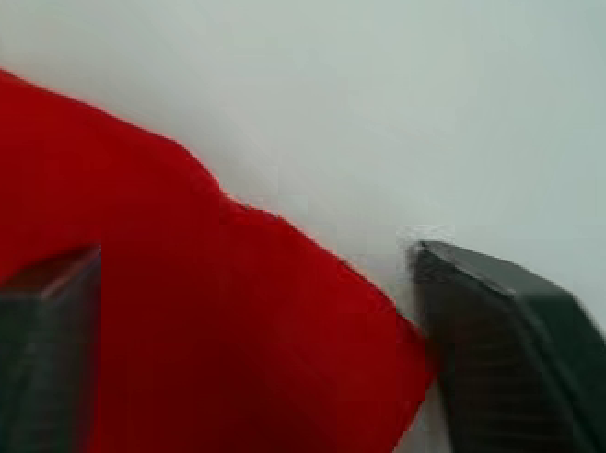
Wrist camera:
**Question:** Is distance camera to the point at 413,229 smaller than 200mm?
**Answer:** Yes

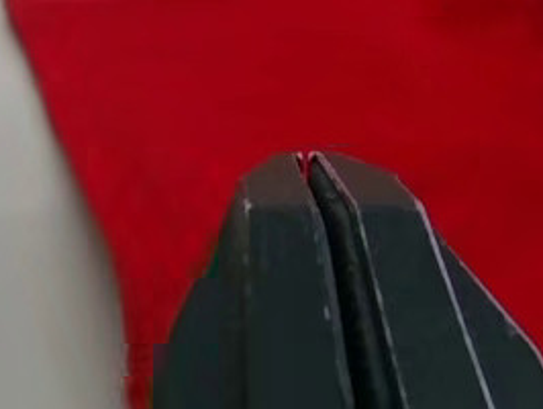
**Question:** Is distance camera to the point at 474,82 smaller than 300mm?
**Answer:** Yes

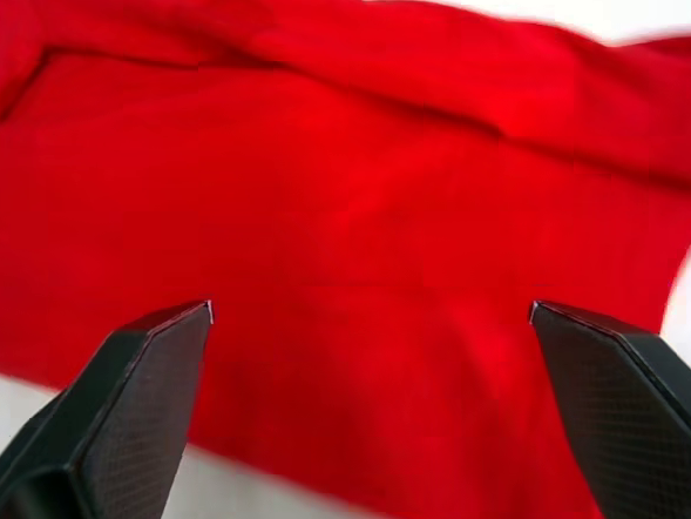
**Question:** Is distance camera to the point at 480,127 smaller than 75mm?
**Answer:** No

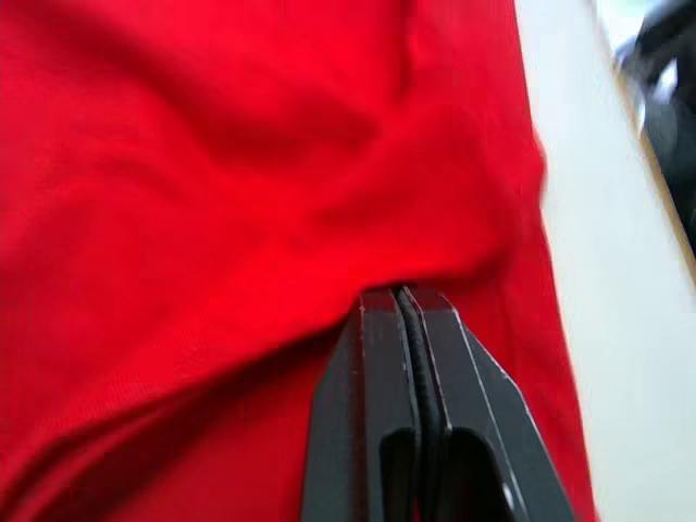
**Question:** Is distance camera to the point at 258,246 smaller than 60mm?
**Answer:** No

